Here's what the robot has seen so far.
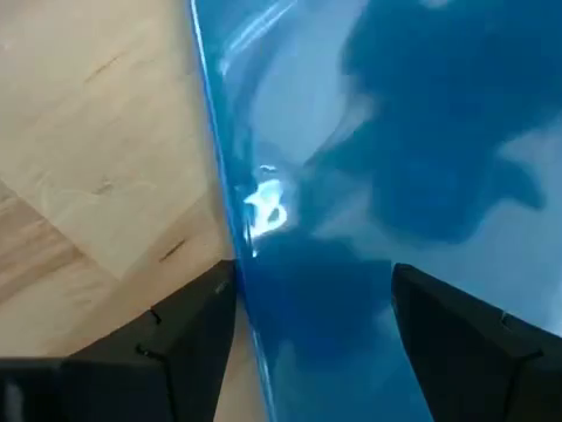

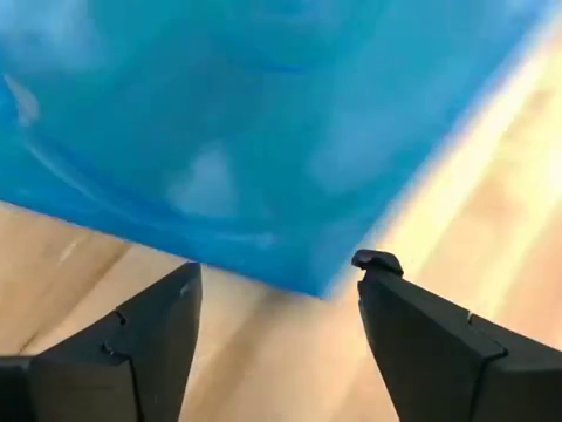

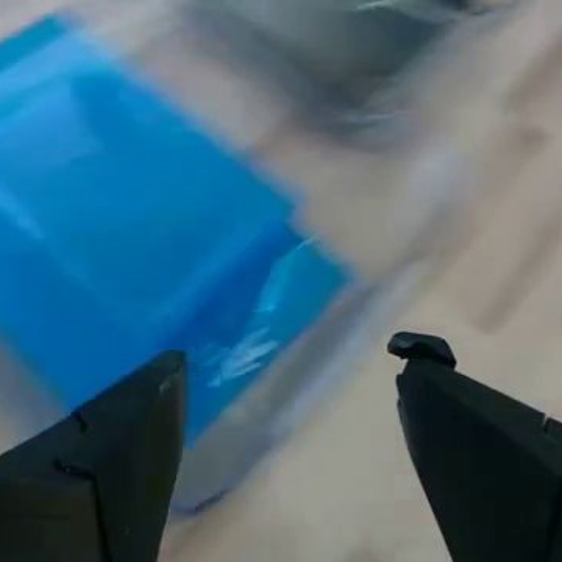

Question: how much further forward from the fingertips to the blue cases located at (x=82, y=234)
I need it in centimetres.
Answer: 12.9

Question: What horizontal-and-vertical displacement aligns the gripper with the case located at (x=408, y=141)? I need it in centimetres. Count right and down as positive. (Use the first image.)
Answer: 3.2, -3.5

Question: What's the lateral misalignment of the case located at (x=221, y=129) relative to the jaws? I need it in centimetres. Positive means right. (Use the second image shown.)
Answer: -1.9

